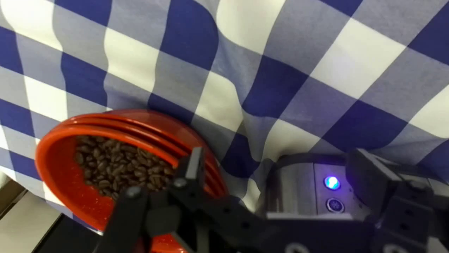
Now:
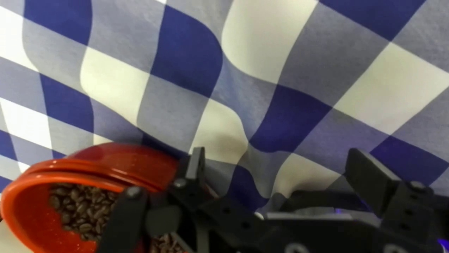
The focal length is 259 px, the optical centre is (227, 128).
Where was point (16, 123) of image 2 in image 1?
[37, 99]
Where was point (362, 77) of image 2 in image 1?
[331, 48]
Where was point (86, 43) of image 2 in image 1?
[106, 24]
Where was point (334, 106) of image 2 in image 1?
[311, 75]
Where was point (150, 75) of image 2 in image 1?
[159, 52]
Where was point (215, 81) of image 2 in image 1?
[212, 55]
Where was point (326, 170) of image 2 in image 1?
[307, 134]
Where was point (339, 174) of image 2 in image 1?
[319, 138]
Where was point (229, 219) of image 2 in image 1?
on the gripper
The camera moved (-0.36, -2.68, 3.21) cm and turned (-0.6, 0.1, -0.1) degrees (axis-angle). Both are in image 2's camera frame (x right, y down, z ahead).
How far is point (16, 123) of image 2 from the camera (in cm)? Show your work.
In image 1: (37, 99)
Lens distortion: small
With the camera's turn undone = (37, 99) rotated by (0.6, -0.1, 0.1) degrees = (36, 96)
Parallax in y = 96 − 123 = -27 px
Pixels from centre = 96 − 128 = -32 px
Depth = (focal length × move down − pixels from centre × move ahead) / parallax = (259 × (-2.68) − (-32) × 3.21) / (-27) = (-694.12 − (-102.72)) / (-27) = -591.4 / (-27) = 21.9 cm
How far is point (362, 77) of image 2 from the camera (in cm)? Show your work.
In image 1: (331, 48)
Lens distortion: small
With the camera's turn undone = (331, 48) rotated by (0.6, -0.1, 0.1) degrees = (331, 45)
Parallax in y = 45 − 77 = -32 px
Pixels from centre = 45 − 128 = -83 px
Depth = (focal length × move down − pixels from centre × move ahead) / parallax = (259 × (-2.68) − (-83) × 3.21) / (-32) = (-694.12 − (-266.43)) / (-32) = -427.69 / (-32) = 13.4 cm
